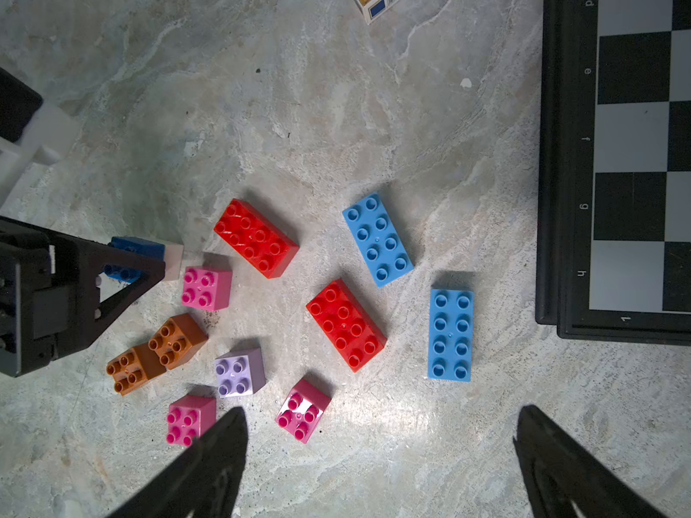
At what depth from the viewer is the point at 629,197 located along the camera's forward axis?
0.16 metres

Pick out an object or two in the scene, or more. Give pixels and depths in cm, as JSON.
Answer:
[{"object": "black-framed chessboard", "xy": [673, 179], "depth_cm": 15.1}]

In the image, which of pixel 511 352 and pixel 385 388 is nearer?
pixel 511 352

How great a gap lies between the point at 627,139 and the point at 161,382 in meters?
0.41

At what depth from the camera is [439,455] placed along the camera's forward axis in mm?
231

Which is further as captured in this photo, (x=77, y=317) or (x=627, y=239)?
(x=77, y=317)

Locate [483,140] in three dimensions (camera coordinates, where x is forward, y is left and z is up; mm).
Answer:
(213, -107, 86)

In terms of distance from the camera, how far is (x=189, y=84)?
0.907ft

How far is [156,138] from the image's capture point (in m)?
0.29

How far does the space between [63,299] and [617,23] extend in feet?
1.21

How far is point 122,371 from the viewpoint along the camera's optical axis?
0.932ft

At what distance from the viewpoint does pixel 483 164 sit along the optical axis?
0.702 ft

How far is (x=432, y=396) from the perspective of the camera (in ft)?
0.76

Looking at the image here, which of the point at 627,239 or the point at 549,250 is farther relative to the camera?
the point at 549,250

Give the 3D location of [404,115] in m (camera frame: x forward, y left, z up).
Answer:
(0.228, -0.048, 0.108)

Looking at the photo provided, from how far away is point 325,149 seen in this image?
0.806 ft

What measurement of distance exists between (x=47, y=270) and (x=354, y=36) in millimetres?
253

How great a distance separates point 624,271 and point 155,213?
37.1cm
